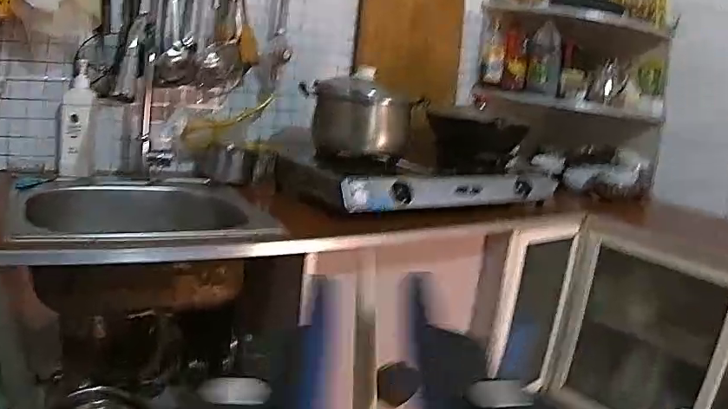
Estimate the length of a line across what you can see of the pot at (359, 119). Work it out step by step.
Physical span ≈ 28.9 cm
Edges: (310, 128), (424, 102)
Span in pixels = √((424 − 310)² + (128 − 102)²) = 117 px
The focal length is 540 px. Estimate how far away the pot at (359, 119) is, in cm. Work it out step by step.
Distance from the camera = focal length × physical span / span in pixels = 540 × 28.9 / 117 = 133.4 cm
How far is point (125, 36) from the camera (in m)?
1.075
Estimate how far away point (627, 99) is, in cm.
174.1
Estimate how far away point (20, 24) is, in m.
1.068
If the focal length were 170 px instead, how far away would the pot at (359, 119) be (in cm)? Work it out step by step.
Distance from the camera = focal length × physical span / span in pixels = 170 × 28.9 / 117 = 42.0 cm
